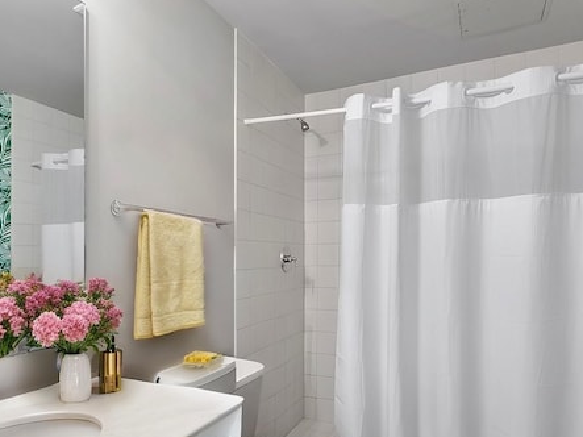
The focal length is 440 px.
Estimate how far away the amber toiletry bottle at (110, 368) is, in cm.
116.9
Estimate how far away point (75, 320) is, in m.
1.10
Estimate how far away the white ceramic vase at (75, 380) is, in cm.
108.6
